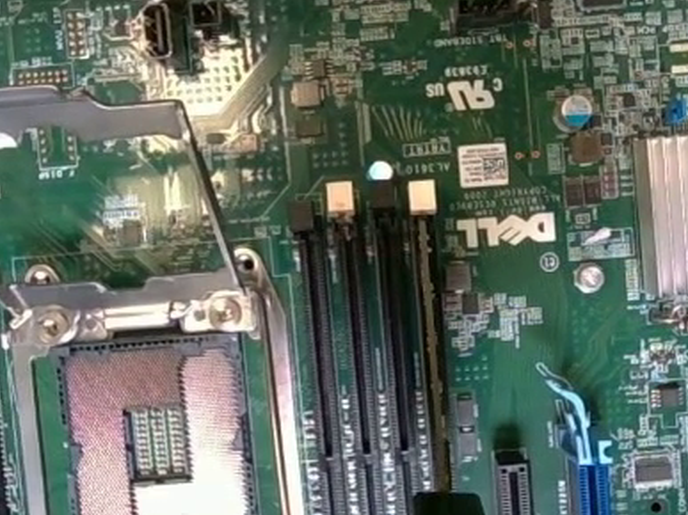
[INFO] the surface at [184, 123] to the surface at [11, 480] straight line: 124 mm
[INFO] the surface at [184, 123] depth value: 143 mm
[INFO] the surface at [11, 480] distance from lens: 203 mm
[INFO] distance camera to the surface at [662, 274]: 177 mm
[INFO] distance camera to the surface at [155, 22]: 182 mm
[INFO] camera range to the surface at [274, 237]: 194 mm
